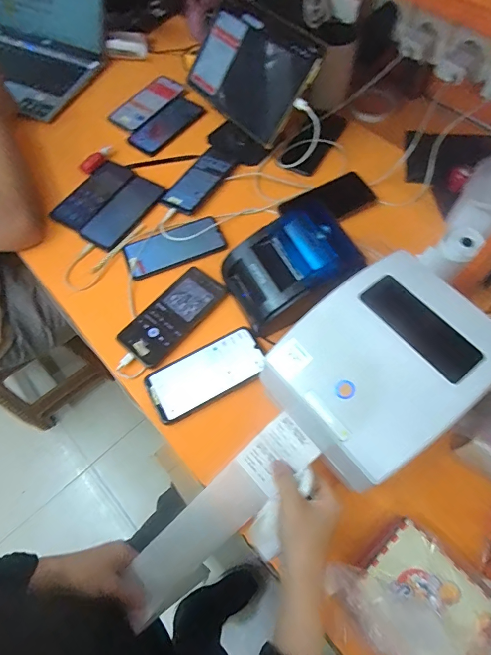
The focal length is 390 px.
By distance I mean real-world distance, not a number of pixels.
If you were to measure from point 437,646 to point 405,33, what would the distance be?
869 mm

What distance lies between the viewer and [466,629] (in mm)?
364

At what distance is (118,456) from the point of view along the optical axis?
130.5 cm

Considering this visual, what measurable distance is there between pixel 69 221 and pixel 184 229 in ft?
0.67

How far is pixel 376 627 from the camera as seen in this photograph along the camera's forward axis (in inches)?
14.26

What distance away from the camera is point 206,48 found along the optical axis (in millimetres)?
697

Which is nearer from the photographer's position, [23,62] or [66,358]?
[23,62]

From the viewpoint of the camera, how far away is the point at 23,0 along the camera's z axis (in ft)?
2.87

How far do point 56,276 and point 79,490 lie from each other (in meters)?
0.92

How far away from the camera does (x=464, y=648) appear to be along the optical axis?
35.7 cm

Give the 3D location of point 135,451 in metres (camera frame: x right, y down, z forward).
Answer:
(-0.372, 0.420, 1.316)

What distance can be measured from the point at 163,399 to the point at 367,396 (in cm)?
28.0

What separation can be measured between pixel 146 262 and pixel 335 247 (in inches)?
11.66

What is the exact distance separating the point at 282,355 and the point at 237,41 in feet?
1.92

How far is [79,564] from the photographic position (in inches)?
17.74

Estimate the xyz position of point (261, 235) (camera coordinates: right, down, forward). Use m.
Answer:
(0.023, -0.130, 0.556)

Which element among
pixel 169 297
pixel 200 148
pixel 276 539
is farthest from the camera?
pixel 200 148

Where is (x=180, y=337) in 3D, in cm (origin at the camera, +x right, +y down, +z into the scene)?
(-9.8, 1.6, 58.1)

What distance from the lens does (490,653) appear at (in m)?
0.35

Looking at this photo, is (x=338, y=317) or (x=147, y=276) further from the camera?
(x=147, y=276)

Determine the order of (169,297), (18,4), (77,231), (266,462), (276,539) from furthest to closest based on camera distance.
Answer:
(18,4), (77,231), (169,297), (266,462), (276,539)

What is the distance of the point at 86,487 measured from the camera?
4.167 feet

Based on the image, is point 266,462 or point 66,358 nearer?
point 266,462
